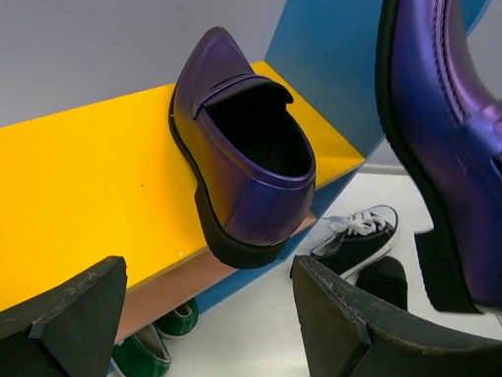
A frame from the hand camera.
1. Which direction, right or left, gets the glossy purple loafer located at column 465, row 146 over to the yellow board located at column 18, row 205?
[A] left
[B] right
A
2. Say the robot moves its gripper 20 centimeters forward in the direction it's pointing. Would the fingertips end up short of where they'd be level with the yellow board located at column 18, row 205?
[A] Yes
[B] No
B
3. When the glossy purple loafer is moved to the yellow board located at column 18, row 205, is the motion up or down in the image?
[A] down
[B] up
A
